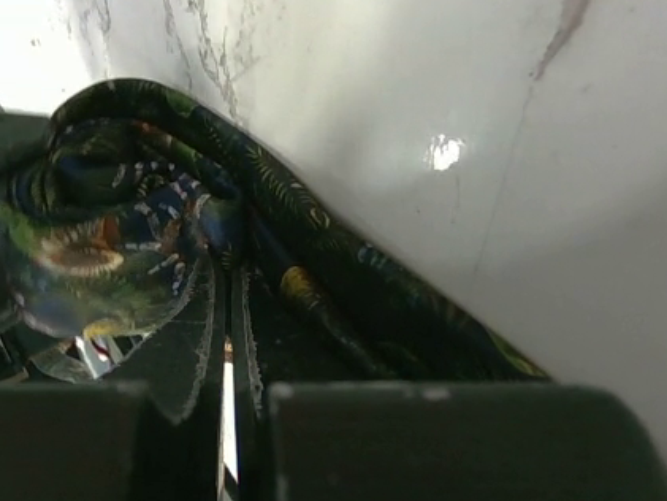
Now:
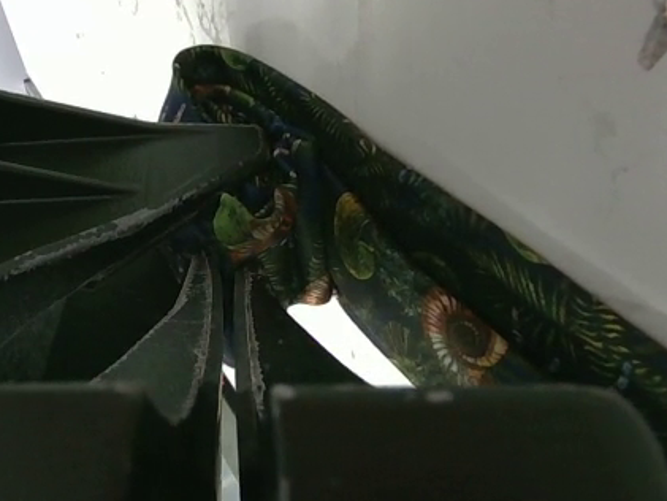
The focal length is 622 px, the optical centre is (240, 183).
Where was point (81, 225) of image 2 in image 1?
moved
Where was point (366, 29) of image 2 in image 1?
[536, 139]
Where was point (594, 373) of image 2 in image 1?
moved
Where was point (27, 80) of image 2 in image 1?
out of view
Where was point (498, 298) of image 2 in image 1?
moved
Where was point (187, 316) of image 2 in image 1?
on the gripper
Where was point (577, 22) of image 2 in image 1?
out of view
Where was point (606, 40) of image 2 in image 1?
out of view
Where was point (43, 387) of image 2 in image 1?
on the gripper
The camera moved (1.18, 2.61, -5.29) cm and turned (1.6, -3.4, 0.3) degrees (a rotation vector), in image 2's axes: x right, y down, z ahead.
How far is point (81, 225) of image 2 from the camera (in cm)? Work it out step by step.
Same point in image 1: it moved, so can't triangulate
Depth by eye ≈ 13.3 cm
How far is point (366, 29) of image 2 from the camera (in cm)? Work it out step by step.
Same point in image 1: (536, 139)
Lens distortion: small
With the camera's turn undone = (536, 139) rotated by (-1.6, 3.4, -0.3) degrees = (582, 154)
Shift in x = 582 − 366 = 216 px
Pixels from centre = 582 − 240 = 342 px
Depth = (focal length × move right − pixels from centre × move ahead) / shift = (622 × 1.18 − 342 × (-5.29)) / 216 = (733.96 − (-1809.18)) / 216 = 2543.14 / 216 = 11.8 cm
